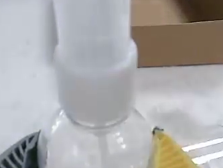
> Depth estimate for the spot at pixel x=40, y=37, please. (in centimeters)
33.1 cm
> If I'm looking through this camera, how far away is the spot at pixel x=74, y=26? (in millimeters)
79 mm
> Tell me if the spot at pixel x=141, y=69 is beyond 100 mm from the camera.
yes
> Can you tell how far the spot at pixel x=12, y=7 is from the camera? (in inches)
14.5 in
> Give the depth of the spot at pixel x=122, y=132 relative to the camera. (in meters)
0.107 m
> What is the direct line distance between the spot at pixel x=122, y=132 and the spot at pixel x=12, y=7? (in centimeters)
31.1 cm
